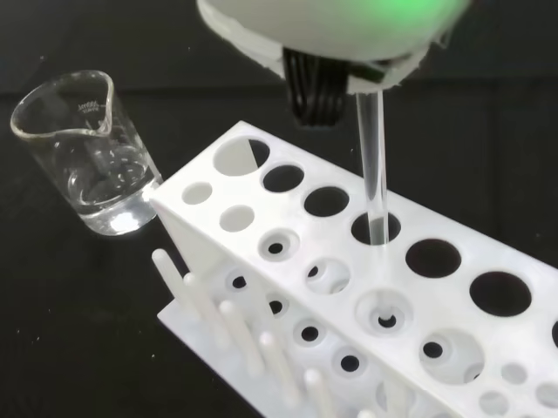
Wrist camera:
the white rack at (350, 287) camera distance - 215 millimeters
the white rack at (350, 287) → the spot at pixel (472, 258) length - 50 millimeters
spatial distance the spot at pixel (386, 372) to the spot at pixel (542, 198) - 200 millimeters
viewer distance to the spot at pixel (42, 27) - 651 millimeters
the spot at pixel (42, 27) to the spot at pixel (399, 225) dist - 586 millimeters
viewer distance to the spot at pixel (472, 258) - 212 millimeters
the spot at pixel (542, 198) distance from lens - 338 millimeters
